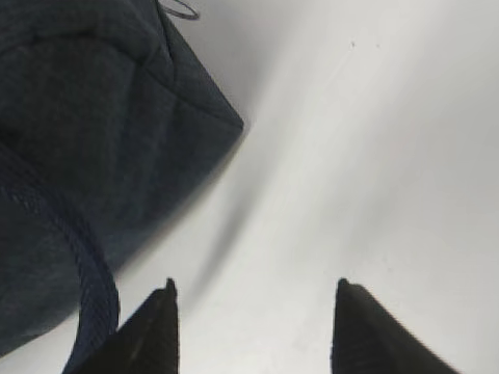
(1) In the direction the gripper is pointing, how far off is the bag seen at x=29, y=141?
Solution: ~2.0 in.
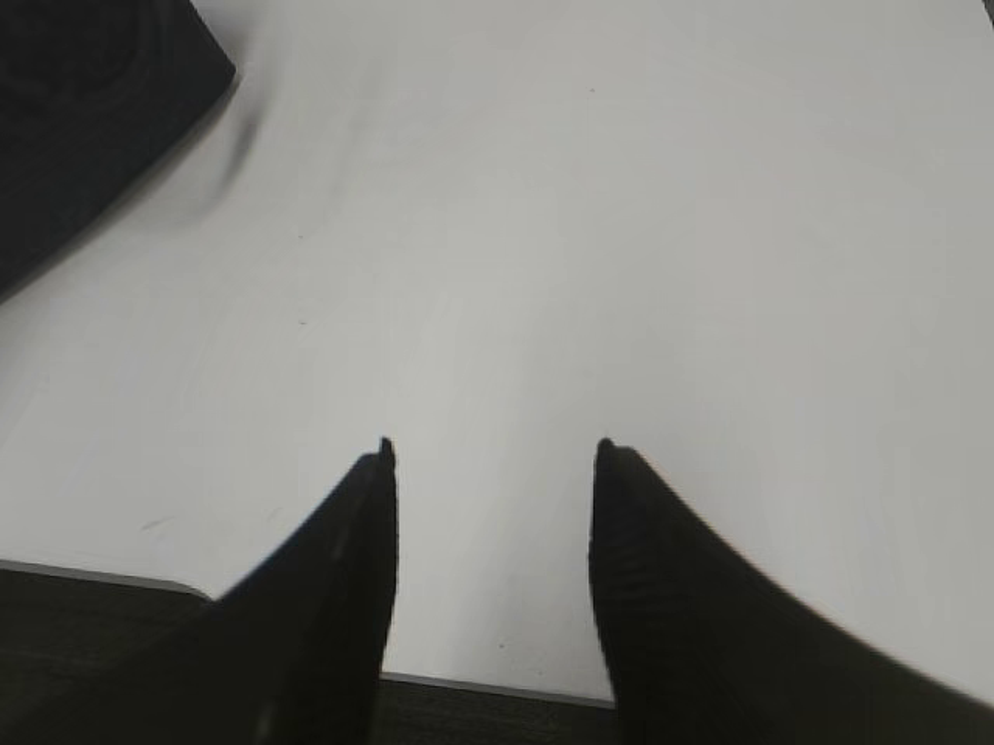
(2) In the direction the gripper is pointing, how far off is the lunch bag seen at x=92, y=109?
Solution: ~12.5 in.
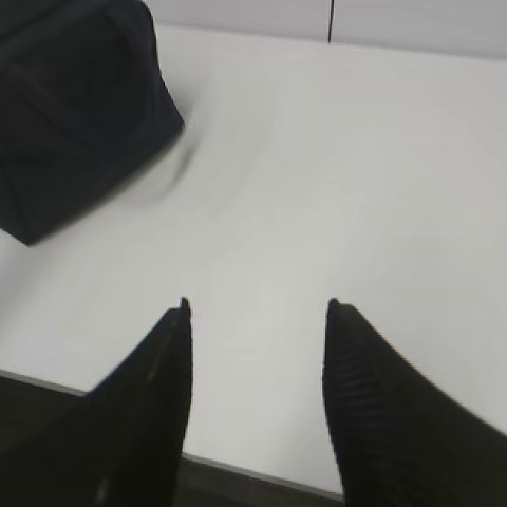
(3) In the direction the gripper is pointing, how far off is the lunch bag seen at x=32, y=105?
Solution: ~13.1 in.
